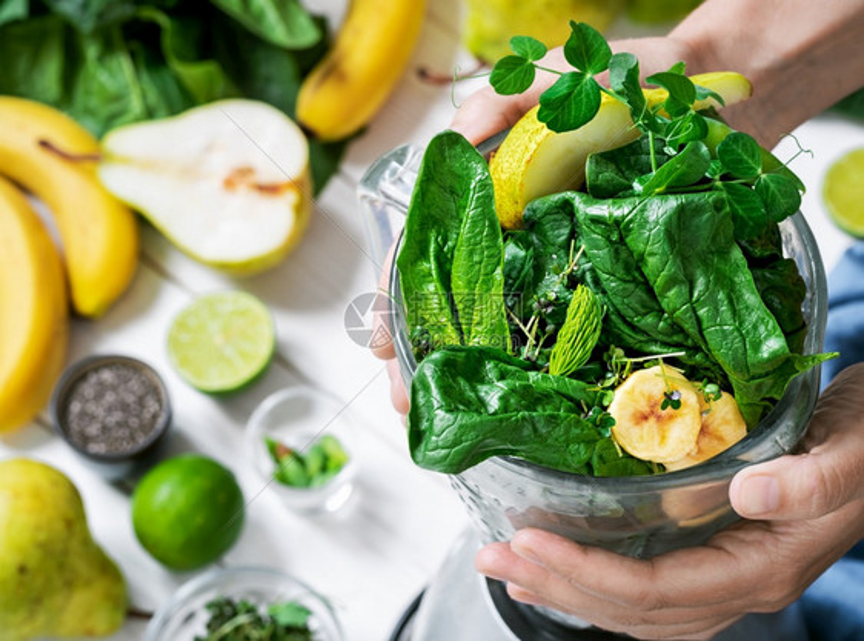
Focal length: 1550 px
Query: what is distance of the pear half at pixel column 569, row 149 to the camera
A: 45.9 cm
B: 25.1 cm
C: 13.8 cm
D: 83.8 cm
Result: A
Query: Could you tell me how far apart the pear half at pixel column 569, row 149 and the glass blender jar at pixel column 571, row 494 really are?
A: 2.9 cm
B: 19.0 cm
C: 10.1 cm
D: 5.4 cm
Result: C
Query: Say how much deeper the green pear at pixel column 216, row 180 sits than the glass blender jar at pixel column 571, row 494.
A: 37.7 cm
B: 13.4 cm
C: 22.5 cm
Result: A
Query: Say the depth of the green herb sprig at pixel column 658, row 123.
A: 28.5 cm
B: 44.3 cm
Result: B
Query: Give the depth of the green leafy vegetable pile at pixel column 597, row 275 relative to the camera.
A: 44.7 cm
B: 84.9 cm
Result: A
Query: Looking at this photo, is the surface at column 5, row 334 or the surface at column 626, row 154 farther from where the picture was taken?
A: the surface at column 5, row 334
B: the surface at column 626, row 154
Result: A
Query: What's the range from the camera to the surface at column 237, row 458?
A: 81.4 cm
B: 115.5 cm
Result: A
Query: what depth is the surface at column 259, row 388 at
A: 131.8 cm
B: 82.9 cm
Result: B
